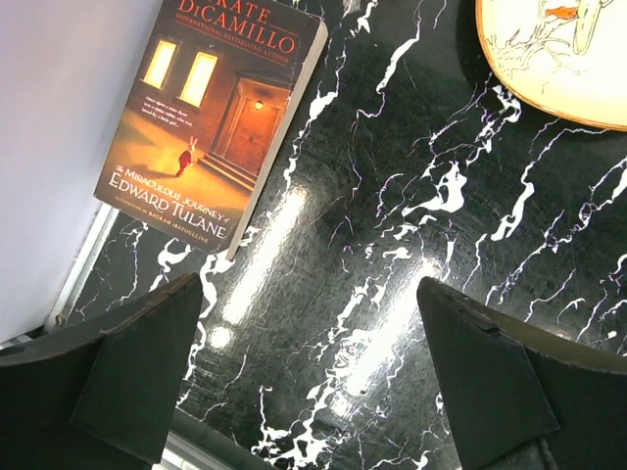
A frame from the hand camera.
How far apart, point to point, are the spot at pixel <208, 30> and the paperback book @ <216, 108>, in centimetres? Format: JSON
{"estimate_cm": 5.9}
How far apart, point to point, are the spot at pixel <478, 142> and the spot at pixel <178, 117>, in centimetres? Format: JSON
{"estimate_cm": 23.8}
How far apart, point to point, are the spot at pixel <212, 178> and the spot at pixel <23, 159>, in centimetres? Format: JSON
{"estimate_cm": 12.9}
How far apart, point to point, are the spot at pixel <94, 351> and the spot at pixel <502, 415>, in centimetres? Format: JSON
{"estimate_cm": 9.0}
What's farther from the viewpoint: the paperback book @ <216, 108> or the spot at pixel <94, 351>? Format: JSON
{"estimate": "paperback book @ <216, 108>"}
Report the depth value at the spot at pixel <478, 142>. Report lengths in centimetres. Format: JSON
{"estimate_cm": 29.8}
